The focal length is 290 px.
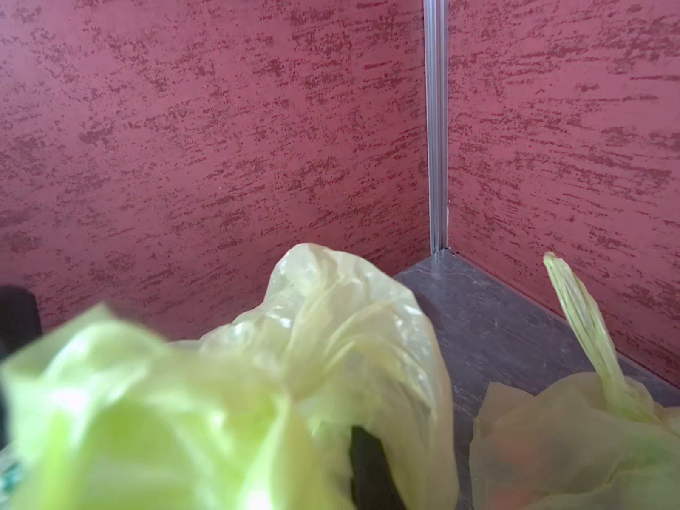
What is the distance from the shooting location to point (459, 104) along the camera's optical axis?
1.912 feet

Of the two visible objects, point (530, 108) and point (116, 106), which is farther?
point (530, 108)

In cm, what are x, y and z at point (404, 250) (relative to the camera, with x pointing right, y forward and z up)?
(17.7, 78.2, 1.2)

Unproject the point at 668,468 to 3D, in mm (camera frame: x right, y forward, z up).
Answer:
(243, 211, -147)

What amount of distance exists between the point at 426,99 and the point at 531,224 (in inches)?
12.80

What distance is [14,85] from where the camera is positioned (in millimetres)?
358

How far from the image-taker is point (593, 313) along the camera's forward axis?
10.47 inches

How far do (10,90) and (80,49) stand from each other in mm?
95

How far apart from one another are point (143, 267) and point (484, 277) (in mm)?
704

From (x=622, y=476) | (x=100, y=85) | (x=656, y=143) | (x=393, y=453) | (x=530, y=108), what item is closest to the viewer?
(x=393, y=453)

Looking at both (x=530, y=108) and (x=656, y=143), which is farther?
(x=530, y=108)

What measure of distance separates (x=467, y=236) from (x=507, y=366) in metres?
0.32

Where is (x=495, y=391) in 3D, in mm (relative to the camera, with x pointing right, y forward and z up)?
(216, 396, -176)

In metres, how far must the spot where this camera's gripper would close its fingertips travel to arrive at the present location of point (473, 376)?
0.48

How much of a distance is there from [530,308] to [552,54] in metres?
0.41

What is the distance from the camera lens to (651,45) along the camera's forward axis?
314 millimetres

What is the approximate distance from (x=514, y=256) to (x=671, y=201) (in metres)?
0.27

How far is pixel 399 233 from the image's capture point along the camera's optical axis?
2.454 ft

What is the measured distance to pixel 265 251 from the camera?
1.976ft

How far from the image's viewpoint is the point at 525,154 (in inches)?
19.55

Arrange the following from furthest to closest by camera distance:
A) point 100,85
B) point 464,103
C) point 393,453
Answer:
point 464,103 → point 100,85 → point 393,453

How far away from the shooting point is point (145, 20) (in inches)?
15.00

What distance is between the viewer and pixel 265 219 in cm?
57.2

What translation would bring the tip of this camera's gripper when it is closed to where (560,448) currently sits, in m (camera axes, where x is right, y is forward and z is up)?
(0.194, 0.157, -0.111)

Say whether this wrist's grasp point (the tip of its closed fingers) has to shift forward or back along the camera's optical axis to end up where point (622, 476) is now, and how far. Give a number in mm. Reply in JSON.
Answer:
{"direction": "forward", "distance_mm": 129}

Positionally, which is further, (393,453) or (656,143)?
(656,143)

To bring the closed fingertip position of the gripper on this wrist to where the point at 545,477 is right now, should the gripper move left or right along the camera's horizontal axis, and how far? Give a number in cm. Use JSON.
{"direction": "right", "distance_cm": 18.8}
